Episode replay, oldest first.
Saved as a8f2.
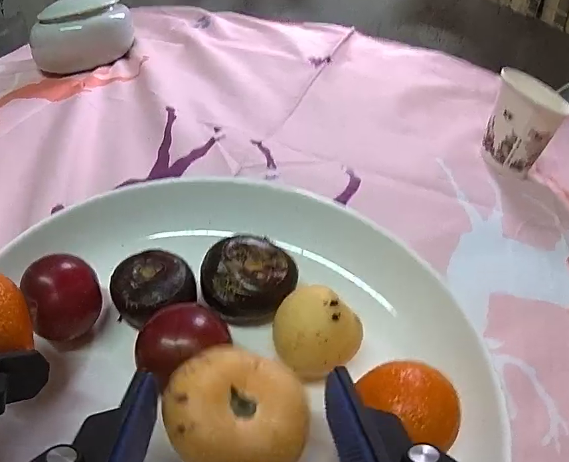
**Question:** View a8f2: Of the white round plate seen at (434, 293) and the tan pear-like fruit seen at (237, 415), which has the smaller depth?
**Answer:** The tan pear-like fruit.

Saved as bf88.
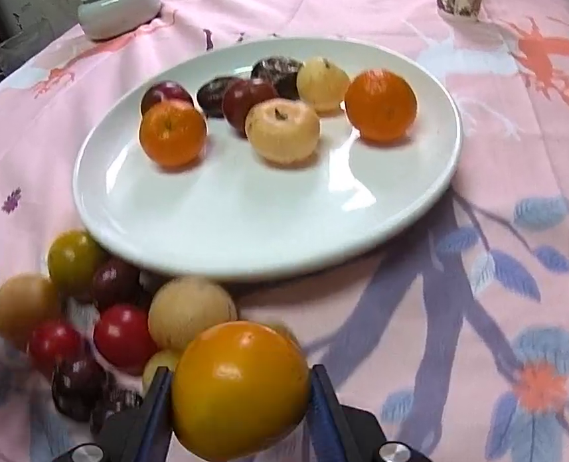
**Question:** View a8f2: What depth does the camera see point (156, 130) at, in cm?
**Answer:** 31.8 centimeters.

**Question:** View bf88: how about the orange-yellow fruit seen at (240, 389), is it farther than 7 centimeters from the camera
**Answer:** Yep.

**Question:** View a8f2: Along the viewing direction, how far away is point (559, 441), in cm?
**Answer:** 15.5 centimeters.

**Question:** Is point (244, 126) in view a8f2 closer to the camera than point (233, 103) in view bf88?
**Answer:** Nope.

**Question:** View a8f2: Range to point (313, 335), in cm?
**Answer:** 15.5 centimeters.

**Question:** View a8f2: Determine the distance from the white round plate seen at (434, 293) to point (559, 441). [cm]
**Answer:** 10.9 centimeters.

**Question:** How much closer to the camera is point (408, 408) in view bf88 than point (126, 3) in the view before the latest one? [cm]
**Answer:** 90.7 centimeters.

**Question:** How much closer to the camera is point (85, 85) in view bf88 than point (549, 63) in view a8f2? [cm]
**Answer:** 39.7 centimeters.

